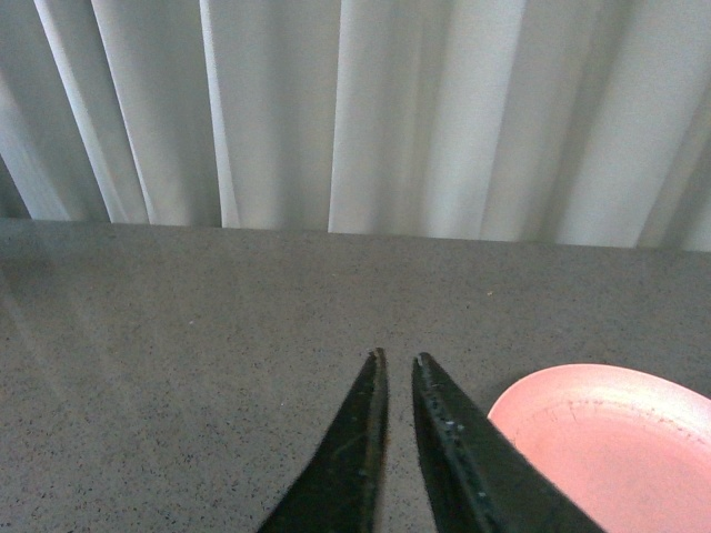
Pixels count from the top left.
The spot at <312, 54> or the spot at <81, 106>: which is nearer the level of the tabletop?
the spot at <81, 106>
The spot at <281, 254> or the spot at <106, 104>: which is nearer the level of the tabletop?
the spot at <281, 254>
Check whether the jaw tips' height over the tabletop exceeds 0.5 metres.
no
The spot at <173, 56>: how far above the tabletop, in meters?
0.238 metres
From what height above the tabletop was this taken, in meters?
0.299 metres
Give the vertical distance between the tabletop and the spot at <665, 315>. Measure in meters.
0.000 metres
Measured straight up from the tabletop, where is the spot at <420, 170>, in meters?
0.102 metres
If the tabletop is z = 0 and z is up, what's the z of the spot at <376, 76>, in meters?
0.221 metres
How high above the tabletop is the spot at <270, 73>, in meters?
0.222 metres
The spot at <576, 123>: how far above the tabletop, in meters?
0.169 metres
